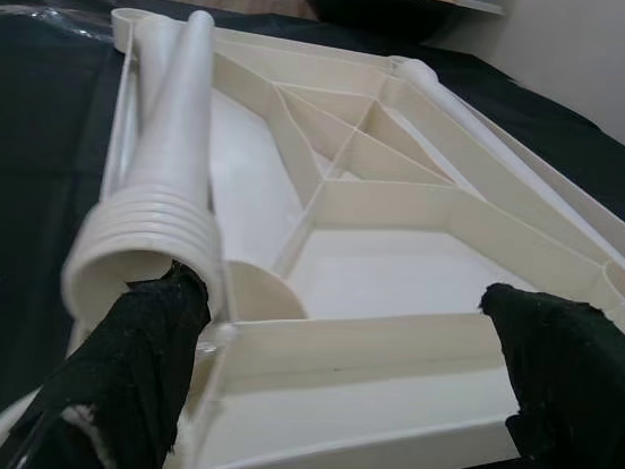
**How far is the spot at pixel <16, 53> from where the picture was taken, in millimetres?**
I'd estimate 401 millimetres.

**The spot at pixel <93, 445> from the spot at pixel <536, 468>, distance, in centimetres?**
My estimate is 7.0 centimetres.

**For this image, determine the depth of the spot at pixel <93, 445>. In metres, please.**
Looks like 0.060 metres.

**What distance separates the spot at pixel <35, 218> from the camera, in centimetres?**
22.8 centimetres or so.

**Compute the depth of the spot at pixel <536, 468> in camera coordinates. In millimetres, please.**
Somewhere near 77 millimetres.

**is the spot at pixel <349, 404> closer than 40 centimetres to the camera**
Yep.

